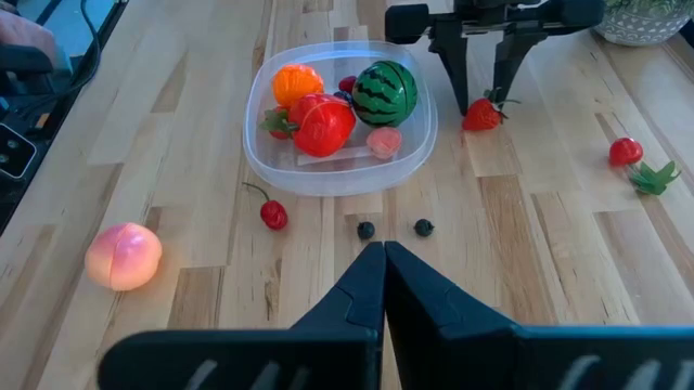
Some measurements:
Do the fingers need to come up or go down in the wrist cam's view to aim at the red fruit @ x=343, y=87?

That's a move up.

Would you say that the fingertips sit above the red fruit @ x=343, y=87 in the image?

No.

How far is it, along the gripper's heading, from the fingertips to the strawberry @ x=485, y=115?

Still 25.0 centimeters.

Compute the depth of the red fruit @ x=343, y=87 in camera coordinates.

Approximately 36.7 centimeters.

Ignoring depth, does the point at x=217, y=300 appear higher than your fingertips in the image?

No.

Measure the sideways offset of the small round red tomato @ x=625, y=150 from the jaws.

It's 23.5 centimeters to the right.

